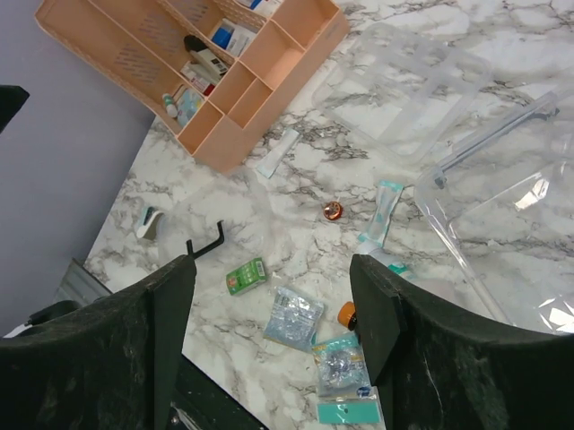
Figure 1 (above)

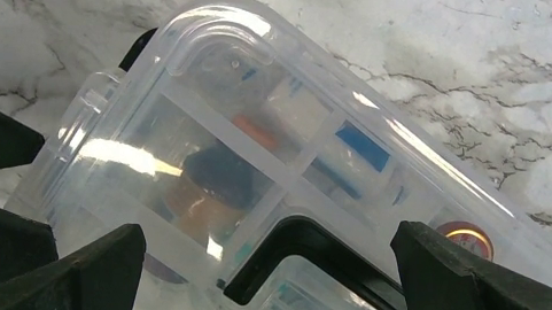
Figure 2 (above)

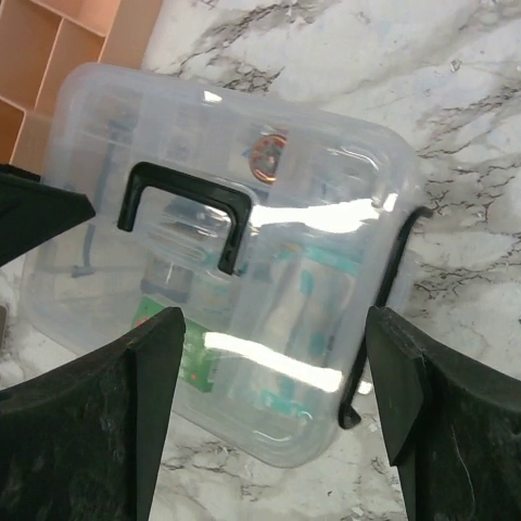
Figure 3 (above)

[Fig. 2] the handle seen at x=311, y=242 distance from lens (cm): 15.3
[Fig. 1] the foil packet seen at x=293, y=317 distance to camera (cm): 45.2
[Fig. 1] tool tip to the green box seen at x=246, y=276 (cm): 36.5
